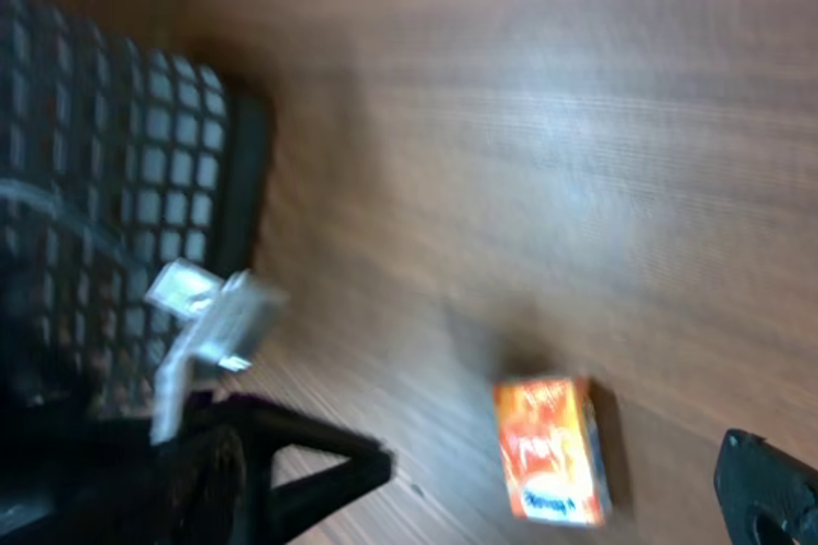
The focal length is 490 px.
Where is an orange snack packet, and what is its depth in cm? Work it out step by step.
Location: (547, 423)
Edge pixels: (504, 461), (598, 446)
Size in pixels = √((598 - 504)² + (461 - 446)²) = 95 px
True size ≈ 5.1 cm
Depth = focal length × true size / size in pixels = 490 × 5.1 / 95 = 26.3 cm
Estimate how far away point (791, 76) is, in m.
0.211
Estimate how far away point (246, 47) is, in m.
0.501
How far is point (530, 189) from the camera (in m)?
0.293
